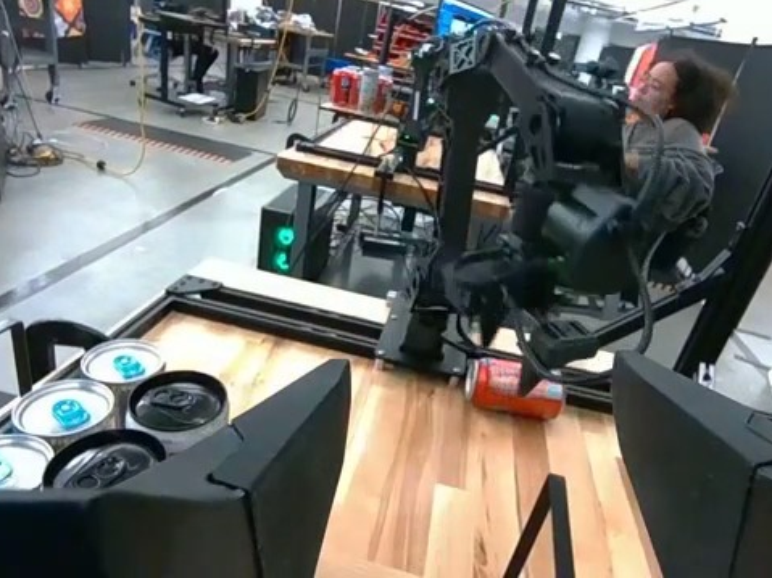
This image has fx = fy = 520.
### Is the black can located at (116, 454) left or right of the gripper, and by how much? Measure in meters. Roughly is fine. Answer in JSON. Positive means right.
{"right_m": -0.17}

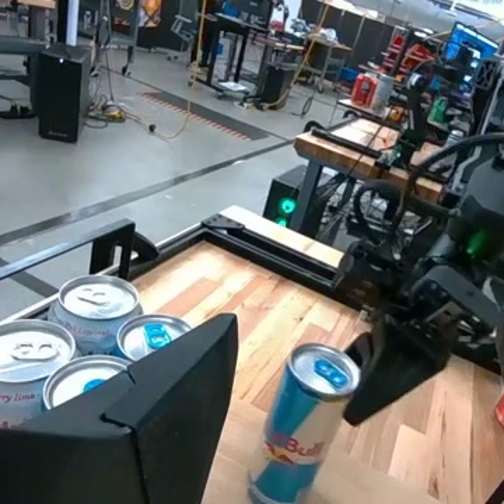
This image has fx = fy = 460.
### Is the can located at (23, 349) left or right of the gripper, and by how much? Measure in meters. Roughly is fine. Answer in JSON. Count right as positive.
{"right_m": -0.19}

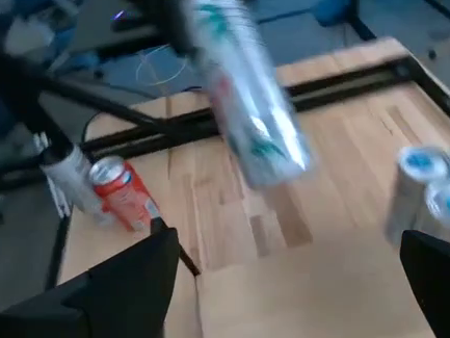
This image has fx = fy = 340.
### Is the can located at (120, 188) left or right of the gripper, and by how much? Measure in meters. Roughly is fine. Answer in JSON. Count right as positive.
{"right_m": -0.22}

